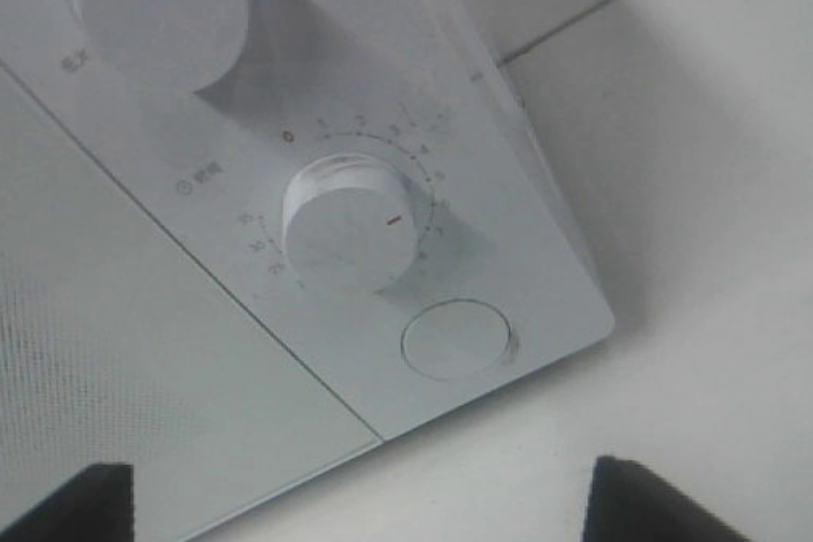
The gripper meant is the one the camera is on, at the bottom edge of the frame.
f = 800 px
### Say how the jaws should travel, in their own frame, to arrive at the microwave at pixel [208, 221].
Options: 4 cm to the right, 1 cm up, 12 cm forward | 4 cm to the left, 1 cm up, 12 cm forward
4 cm to the left, 1 cm up, 12 cm forward

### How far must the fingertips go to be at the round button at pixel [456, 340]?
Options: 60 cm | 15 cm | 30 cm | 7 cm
15 cm

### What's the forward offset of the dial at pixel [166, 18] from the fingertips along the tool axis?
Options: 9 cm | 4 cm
9 cm

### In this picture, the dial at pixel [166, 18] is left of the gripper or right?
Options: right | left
left

